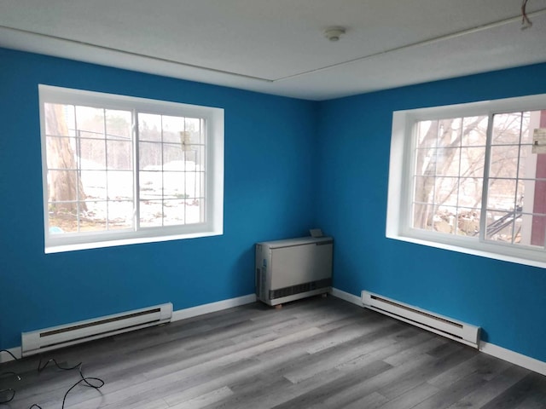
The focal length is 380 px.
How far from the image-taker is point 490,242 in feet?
11.2

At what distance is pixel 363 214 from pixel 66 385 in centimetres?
319

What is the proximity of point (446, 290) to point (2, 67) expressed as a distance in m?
4.11

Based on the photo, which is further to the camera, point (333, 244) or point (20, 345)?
point (333, 244)

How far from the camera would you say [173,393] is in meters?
2.61

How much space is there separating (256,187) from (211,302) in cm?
135

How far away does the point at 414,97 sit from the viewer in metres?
3.75

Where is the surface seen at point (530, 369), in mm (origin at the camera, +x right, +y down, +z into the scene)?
(2037, 1307, 3008)

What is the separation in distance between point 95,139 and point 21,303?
148 cm

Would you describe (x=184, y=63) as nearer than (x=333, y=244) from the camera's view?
Yes

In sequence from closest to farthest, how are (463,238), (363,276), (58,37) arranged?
(58,37) → (463,238) → (363,276)

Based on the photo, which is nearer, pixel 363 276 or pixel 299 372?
pixel 299 372

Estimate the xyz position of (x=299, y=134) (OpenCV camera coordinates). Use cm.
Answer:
(32, -86, 462)

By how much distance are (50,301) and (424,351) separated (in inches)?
125

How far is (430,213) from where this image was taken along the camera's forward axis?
154 inches

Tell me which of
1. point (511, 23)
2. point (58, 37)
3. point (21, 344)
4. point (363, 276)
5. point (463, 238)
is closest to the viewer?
point (511, 23)

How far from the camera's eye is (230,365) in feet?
9.84

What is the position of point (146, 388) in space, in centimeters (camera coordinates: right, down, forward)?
(-89, 129, 266)

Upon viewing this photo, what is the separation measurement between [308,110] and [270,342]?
2.76m

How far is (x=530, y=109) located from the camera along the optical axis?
3.14m

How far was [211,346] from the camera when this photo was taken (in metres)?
3.30

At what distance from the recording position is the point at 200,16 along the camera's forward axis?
2090 mm

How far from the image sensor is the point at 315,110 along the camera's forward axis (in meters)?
4.76
